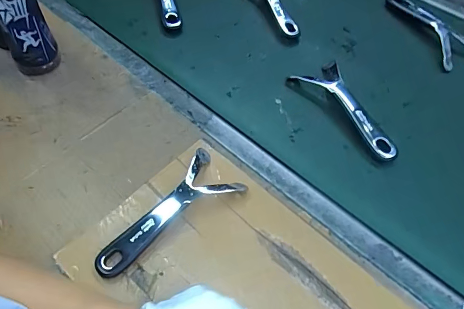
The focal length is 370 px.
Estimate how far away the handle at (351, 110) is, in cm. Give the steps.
Edge pixels: (294, 75), (394, 160)
Actual size ≈ 19.3 cm
Size in pixels = √((394 − 294)² + (160 − 75)²) = 131 px
Distance from the camera = focal length × actual size ÷ size in pixels = 370 × 19.3 ÷ 131 = 54.5 cm
